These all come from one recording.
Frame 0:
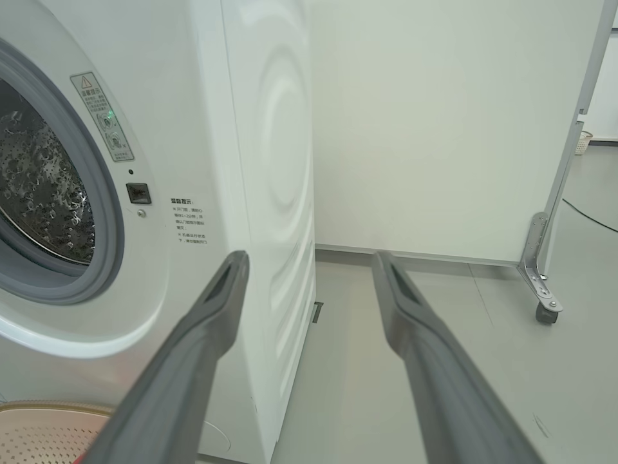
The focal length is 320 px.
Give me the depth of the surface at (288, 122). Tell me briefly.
489 mm from the camera.

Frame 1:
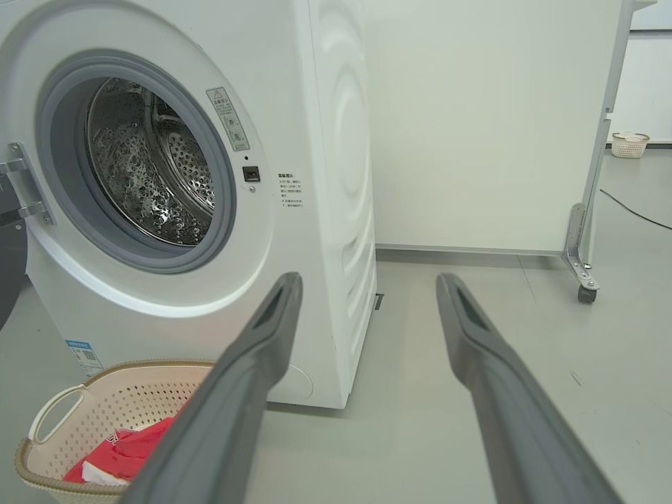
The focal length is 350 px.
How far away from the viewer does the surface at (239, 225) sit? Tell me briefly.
529 mm.

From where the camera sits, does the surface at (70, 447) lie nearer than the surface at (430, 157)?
Yes.

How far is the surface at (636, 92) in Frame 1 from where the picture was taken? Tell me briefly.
Close to 2793 mm.

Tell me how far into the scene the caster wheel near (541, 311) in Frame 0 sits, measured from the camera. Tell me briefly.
Roughly 778 mm.

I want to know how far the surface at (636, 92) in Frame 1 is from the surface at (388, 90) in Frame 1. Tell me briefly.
Just about 3152 mm.

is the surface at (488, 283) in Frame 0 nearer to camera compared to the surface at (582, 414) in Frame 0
No.

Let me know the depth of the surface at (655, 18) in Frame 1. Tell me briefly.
2595 mm, roughly.

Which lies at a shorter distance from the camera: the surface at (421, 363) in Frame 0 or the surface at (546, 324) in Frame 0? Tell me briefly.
Looks like the surface at (421, 363) in Frame 0.

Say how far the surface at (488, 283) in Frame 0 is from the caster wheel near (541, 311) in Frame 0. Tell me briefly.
Around 183 mm, point to point.

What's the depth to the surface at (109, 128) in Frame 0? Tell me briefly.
Somewhere near 288 mm.

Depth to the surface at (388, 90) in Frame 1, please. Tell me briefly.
Depth: 978 mm.

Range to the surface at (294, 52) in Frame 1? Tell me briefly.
Looks like 411 mm.

